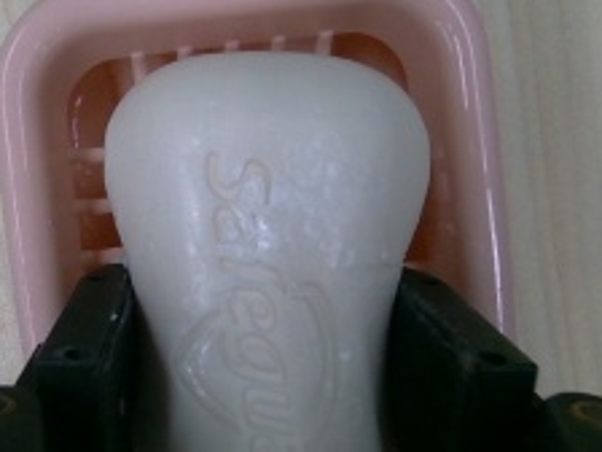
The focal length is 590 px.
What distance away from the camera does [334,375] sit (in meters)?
0.076

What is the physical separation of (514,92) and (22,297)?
11.5 centimetres

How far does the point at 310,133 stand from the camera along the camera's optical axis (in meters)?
0.074

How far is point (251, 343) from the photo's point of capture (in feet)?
0.241

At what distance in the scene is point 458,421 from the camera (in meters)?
0.072

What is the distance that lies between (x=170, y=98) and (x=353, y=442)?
0.051m

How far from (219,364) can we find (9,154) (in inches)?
1.99

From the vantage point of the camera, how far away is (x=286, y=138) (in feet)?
0.242

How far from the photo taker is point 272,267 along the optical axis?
2.92 inches

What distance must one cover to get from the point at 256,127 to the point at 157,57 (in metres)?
0.037

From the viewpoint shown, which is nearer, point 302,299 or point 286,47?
point 302,299

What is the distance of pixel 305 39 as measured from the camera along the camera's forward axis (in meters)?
0.105

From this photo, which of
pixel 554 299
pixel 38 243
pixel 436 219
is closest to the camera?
pixel 38 243

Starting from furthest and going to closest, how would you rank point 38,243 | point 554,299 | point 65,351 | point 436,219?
point 554,299
point 436,219
point 38,243
point 65,351

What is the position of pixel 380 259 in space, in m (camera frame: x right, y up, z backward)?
(0.010, -0.005, -0.080)

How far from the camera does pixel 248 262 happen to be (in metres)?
0.074

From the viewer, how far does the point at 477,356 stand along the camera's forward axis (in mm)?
72

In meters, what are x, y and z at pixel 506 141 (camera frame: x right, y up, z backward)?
(0.045, 0.019, -0.144)

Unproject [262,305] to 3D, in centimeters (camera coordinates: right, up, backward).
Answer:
(-0.5, -1.0, -7.4)

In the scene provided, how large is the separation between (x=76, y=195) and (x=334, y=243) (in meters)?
0.047

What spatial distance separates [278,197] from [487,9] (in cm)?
9.2

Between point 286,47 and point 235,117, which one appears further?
point 286,47

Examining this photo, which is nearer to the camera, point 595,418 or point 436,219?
point 595,418
